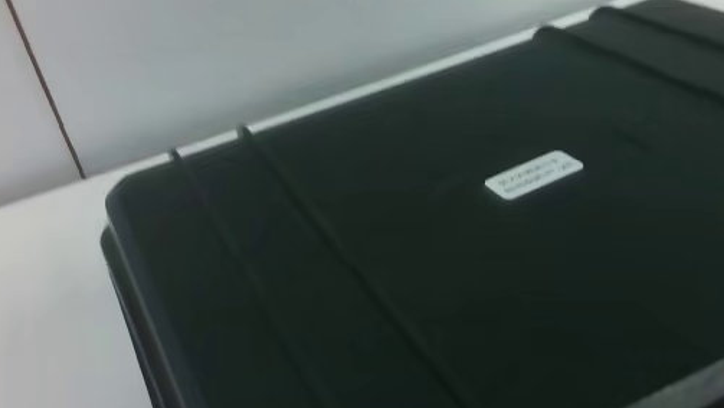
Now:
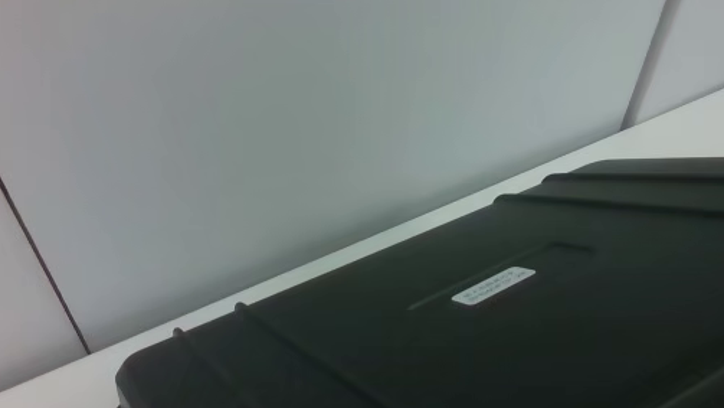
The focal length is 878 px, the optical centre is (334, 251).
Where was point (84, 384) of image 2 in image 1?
[78, 211]
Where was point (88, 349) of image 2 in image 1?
[83, 173]
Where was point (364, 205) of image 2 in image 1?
[389, 38]
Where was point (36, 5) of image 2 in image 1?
out of view
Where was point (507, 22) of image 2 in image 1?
out of view
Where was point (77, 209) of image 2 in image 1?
[74, 6]
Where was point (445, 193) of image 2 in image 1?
[476, 34]
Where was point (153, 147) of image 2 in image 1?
out of view
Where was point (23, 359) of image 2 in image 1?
[15, 178]
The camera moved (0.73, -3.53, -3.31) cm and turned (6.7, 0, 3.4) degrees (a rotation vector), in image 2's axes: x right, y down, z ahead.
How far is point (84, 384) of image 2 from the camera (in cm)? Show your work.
Match in image 1: (78, 211)
Lens distortion: small
Corrected for the turn = (78, 211) rotated by (-6.7, 0, -3.4) degrees = (78, 329)
Disparity in y = 329 - 384 = -55 px
Pixels from centre = 329 - 251 = 78 px
Depth = (focal length * move down - pixels from centre * move ahead) / disparity = (878 * (-3.53) - 78 * (-3.31)) / (-55) = (-3099.34 - (-258.18)) / (-55) = -2841.16 / (-55) = 51.7 cm
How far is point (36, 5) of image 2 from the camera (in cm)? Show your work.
Match in image 1: out of view, so can't triangulate
Depth ~ 35.8 cm
